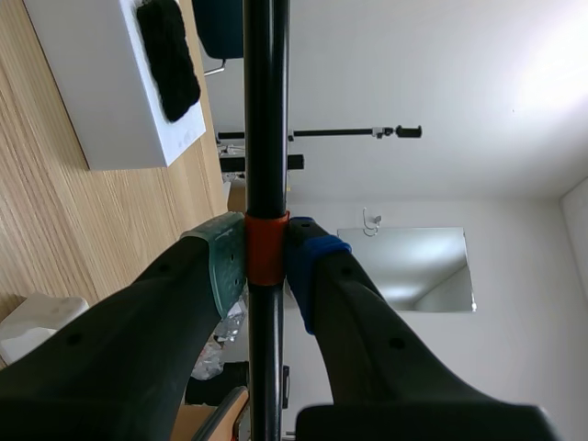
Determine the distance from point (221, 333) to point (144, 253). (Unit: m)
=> ~1.91 meters
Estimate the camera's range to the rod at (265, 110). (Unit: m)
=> ~0.10 meters
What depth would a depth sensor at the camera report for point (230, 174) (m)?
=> ~2.11 meters
